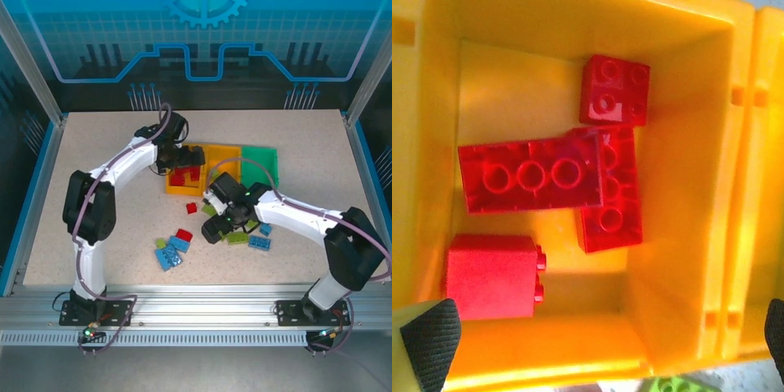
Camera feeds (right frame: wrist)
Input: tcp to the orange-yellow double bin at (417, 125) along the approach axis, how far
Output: Roughly 0.023 m
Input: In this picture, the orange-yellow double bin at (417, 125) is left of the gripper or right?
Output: Left
